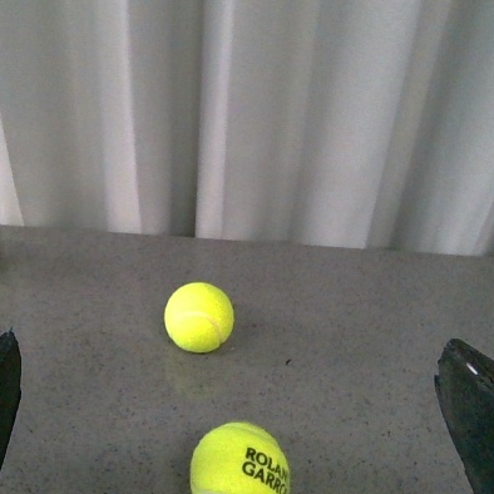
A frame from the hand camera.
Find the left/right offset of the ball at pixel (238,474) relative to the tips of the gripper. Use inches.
Right: 1.1 inches.
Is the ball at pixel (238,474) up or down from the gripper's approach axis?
Down.
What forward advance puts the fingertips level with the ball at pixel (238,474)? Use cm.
12.2 centimetres.
